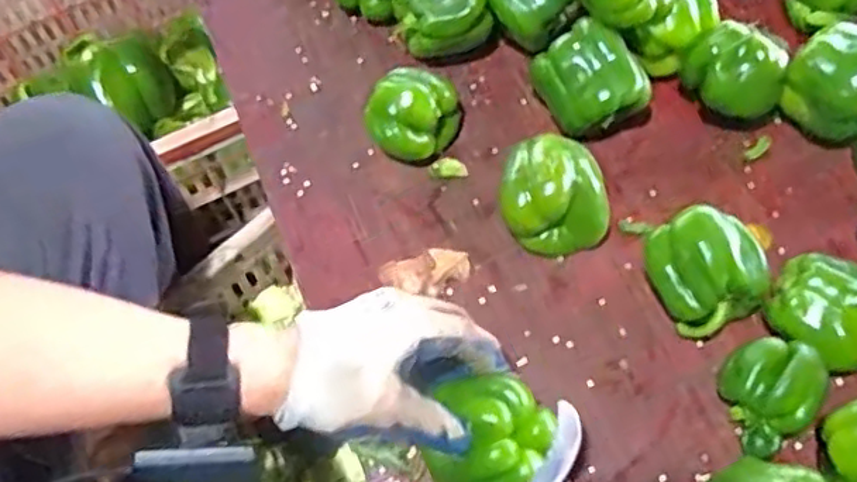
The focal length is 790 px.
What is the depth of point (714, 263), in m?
0.503
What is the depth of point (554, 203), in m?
0.548
